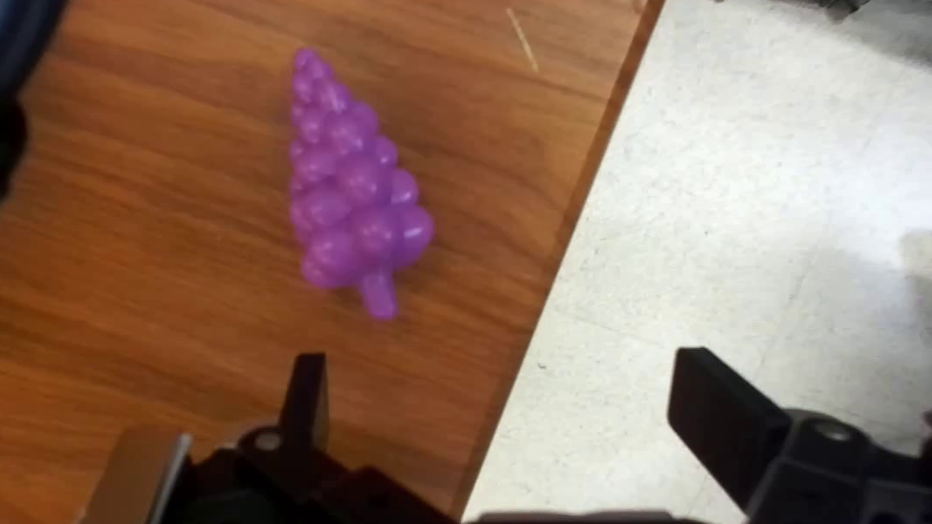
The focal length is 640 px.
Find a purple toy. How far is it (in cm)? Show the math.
Pixel: (353, 178)
Edge pixels: (290, 184), (416, 184)
Apparent size = 416 - 290 = 126 px
Real size ~ 3.8 cm
Distance from the camera = focal length * real size / apparent size = 640 * 3.8 / 126 = 19.3 cm
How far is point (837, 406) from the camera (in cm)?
98.2
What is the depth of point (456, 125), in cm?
21.2
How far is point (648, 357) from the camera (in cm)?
101.1
